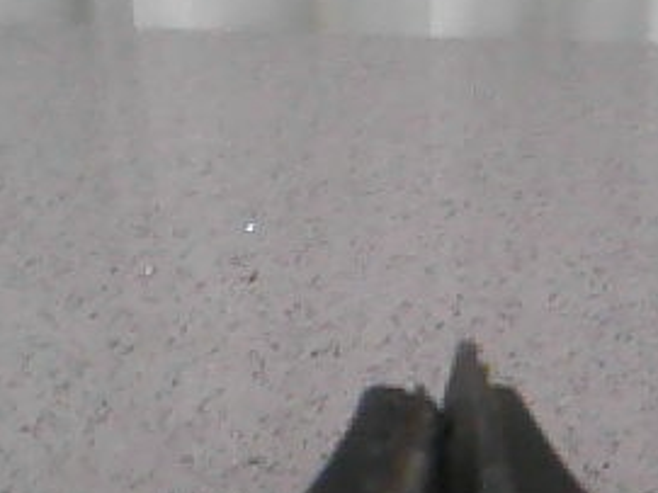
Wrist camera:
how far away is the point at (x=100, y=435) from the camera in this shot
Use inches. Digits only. 13.7
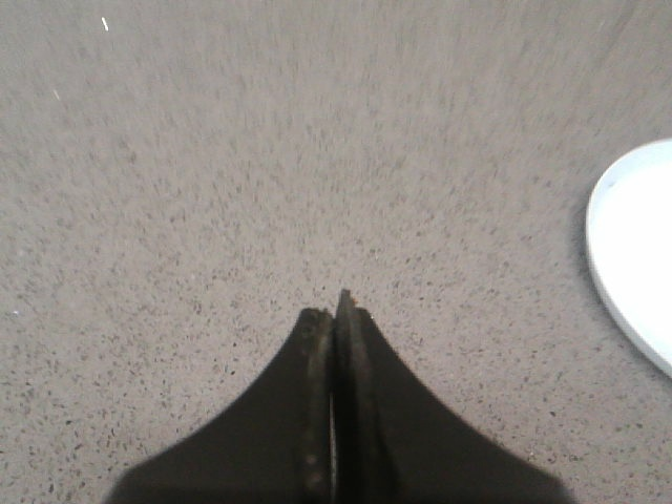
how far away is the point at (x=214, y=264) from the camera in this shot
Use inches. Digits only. 11.7
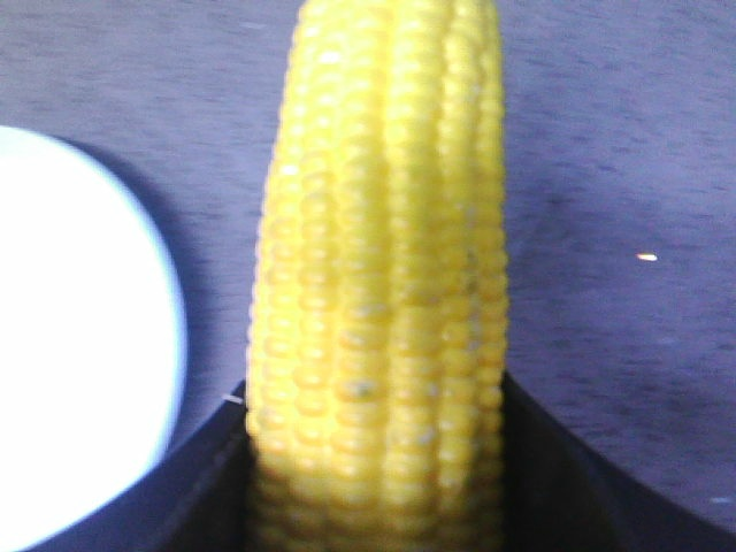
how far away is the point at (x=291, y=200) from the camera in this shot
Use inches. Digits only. 3.6
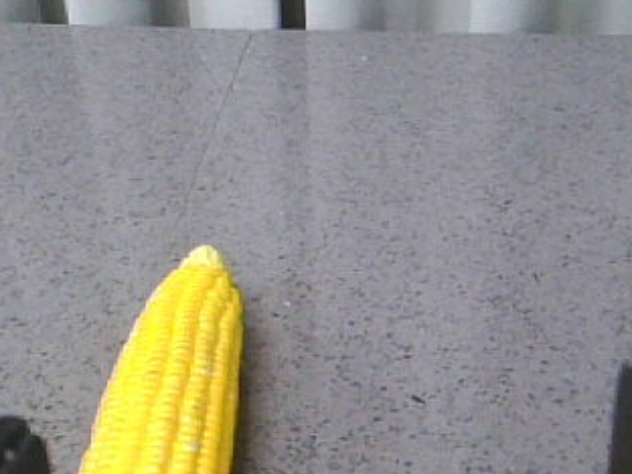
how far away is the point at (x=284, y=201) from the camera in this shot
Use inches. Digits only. 20.4
